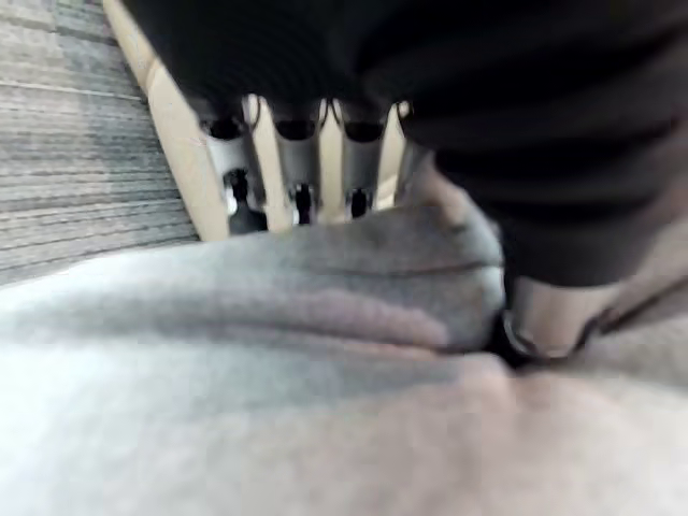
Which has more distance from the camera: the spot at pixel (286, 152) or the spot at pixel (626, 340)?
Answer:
the spot at pixel (286, 152)
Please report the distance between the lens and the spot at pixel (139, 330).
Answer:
3.9 inches
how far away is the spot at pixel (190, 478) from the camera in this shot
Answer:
2.9 inches
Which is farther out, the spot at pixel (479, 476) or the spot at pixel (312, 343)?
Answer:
the spot at pixel (312, 343)
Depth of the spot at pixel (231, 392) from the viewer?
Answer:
3.4 inches
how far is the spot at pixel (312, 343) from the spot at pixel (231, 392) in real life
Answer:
1.0 inches
